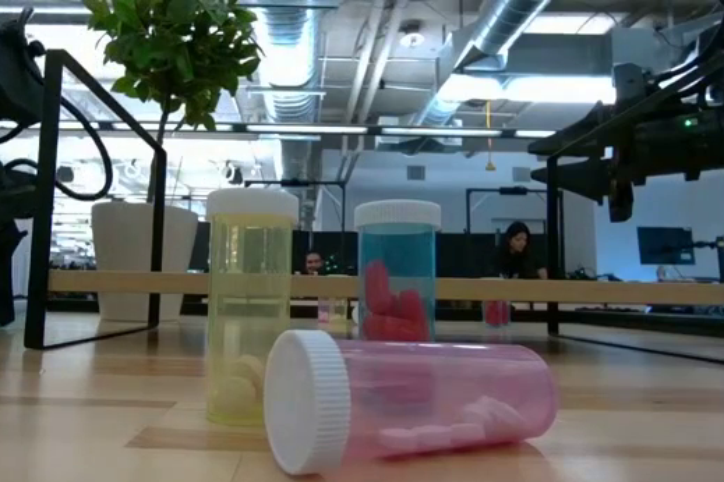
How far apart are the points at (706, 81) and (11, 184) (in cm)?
61.9
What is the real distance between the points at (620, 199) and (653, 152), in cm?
9.6
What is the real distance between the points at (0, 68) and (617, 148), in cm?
55.7
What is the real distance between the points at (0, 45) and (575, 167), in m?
0.567
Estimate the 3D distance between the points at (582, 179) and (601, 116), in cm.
8.6
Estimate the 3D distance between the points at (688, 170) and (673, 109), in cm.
6.2
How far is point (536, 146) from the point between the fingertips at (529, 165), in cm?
3.0
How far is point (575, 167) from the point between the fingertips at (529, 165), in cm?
5.2
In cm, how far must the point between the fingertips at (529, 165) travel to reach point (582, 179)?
5.7
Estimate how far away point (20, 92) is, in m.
0.342
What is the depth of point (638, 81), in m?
0.399
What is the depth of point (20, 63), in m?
0.352
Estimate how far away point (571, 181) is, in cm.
50.7
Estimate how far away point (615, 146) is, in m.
0.463
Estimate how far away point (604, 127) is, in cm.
43.1
